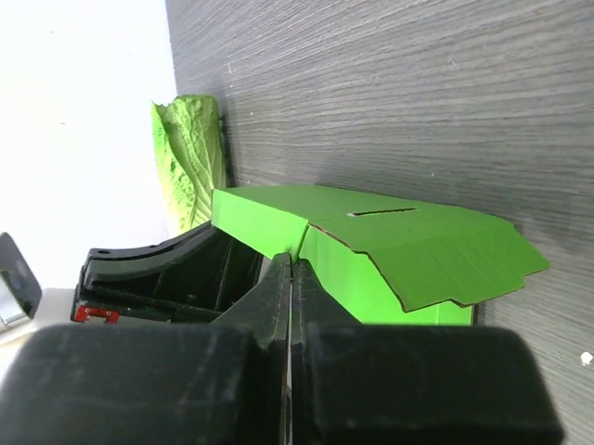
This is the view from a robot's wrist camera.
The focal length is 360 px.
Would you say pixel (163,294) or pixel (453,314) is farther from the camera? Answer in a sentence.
Pixel (163,294) is deeper.
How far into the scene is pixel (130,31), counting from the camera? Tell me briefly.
Estimated at 57.0 centimetres.
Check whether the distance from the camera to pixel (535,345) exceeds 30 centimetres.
nope
